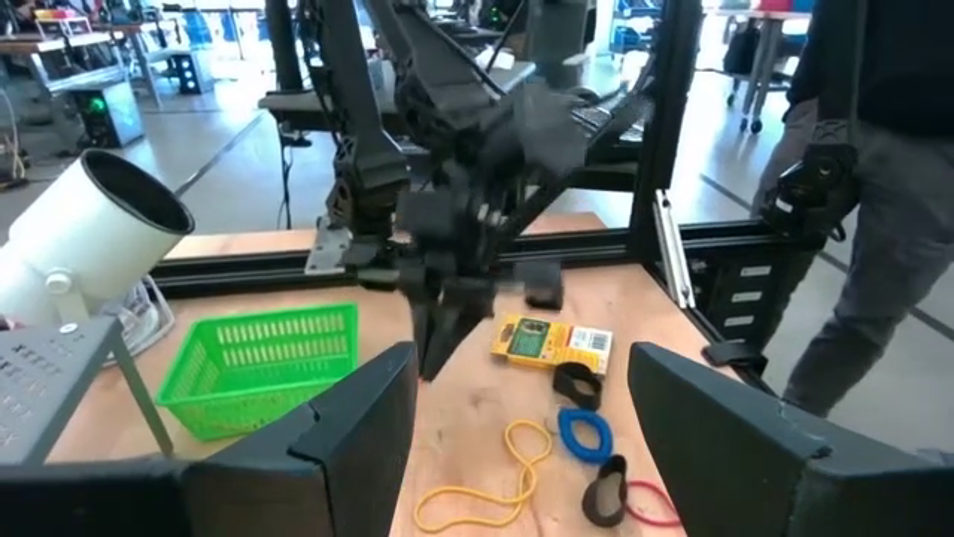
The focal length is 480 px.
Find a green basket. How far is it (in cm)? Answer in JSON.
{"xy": [260, 360], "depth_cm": 47.5}
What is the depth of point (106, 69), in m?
4.23
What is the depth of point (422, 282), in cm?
36.4
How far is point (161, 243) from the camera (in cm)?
45.0
